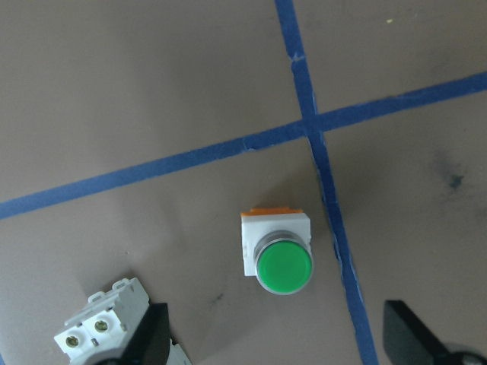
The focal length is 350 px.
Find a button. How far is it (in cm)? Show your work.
Position in the image: (278, 255)
Opposite edges: (256, 267), (312, 267)
Apparent size = 312 − 256 = 56 px
Actual size ≈ 2.5 cm
Depth = focal length × actual size ÷ apparent size = 350 × 2.5 ÷ 56 = 15.6 cm
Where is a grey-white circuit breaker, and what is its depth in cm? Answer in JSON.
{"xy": [100, 328], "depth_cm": 18.5}
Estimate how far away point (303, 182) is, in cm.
21.6
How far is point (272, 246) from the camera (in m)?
0.159
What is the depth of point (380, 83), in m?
0.208
